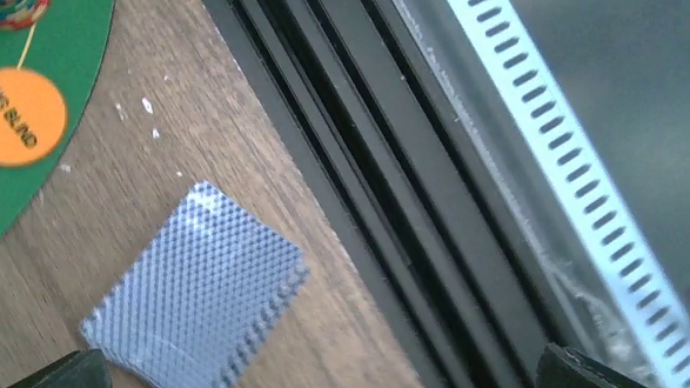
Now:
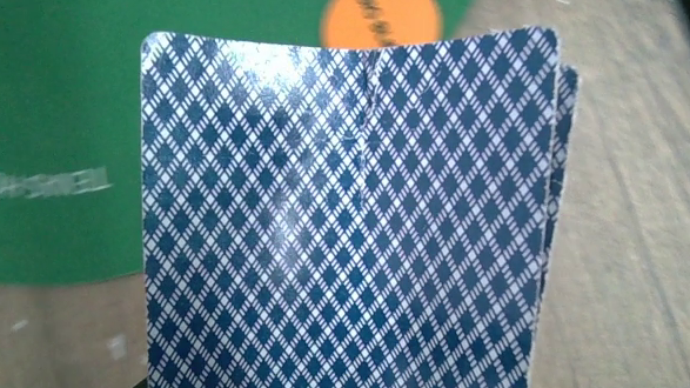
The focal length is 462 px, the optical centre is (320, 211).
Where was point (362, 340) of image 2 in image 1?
moved
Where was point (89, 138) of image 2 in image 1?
out of view
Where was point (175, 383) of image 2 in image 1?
moved
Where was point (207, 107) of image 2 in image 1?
moved
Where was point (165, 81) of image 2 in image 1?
moved
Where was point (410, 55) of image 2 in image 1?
moved
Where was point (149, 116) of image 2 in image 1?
moved
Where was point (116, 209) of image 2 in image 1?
out of view
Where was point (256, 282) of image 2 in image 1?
moved
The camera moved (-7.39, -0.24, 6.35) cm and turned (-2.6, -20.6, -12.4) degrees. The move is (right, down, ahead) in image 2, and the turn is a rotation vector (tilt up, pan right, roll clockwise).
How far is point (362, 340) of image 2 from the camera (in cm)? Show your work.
Match in image 1: it moved, so can't triangulate
Depth: about 6.5 cm
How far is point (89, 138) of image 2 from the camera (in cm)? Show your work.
Match in image 1: out of view, so can't triangulate
Depth: about 22.0 cm
